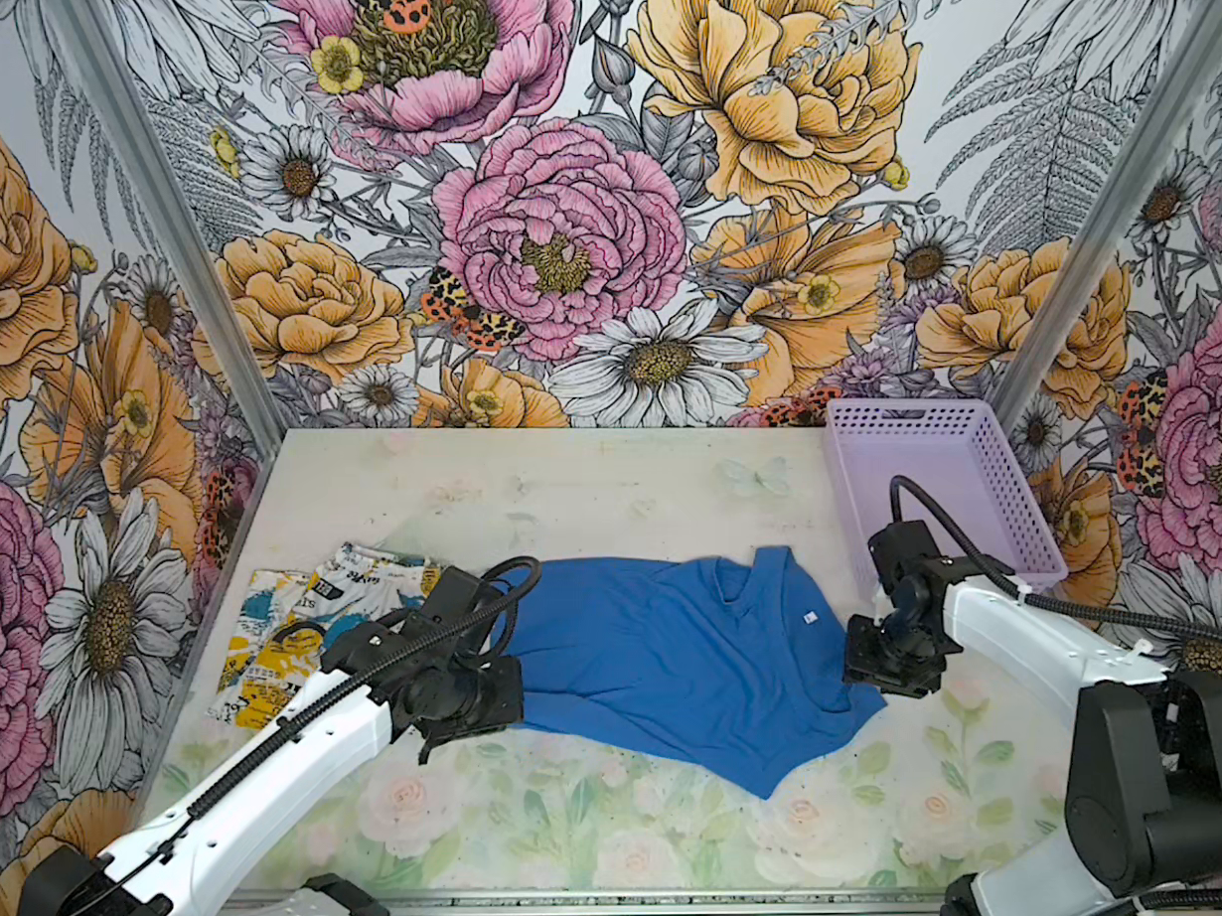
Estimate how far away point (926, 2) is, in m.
0.810
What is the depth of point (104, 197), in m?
0.855
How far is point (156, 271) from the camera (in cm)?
95.7
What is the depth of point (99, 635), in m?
0.851
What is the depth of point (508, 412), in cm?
125.8
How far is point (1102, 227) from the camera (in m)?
0.973
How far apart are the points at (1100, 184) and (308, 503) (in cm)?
117.0
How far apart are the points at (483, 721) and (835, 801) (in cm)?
43.3
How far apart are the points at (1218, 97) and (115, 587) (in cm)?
135.3
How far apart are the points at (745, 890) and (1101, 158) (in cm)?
97.3
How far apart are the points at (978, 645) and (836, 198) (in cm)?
61.6
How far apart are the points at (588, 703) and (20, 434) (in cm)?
64.3
